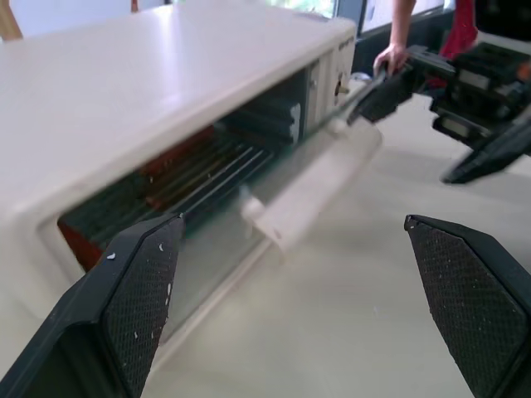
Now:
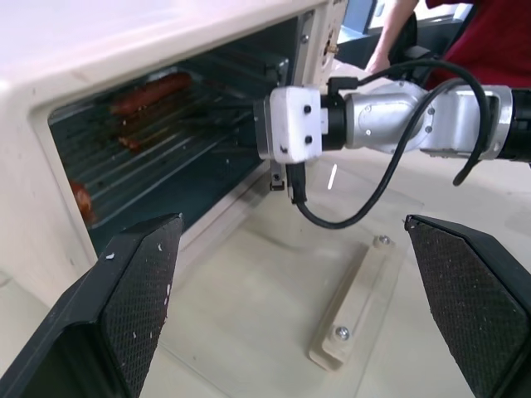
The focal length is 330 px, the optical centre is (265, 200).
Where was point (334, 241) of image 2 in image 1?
[368, 268]
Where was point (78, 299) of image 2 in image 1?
on the gripper
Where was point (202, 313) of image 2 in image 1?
[258, 359]
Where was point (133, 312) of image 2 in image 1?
on the gripper
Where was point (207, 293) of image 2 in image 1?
[259, 338]
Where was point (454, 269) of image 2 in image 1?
on the gripper
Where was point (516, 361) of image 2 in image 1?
on the gripper
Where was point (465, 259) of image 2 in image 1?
on the gripper
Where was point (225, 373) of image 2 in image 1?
out of view
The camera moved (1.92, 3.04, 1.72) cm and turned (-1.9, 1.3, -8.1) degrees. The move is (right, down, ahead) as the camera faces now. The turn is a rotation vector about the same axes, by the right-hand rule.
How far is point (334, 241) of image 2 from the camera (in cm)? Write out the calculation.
In image 1: (368, 268)
Lens distortion: small
Corrected for the turn = (368, 268) rotated by (1.9, -1.3, 8.1) degrees = (350, 269)
Parallax in y = 269 − 241 = 28 px
Pixels from centre = 269 − 200 = 69 px
Depth = (focal length × move down − pixels from centre × move ahead) / parallax = (330 × 3.04 − 69 × 1.72) / 28 = (1003.2 − 118.68) / 28 = 884.52 / 28 = 31.6 cm
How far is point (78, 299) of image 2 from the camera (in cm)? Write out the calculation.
In image 1: it moves with the camera, so can't triangulate
Estimated depth ≈ 6.2 cm
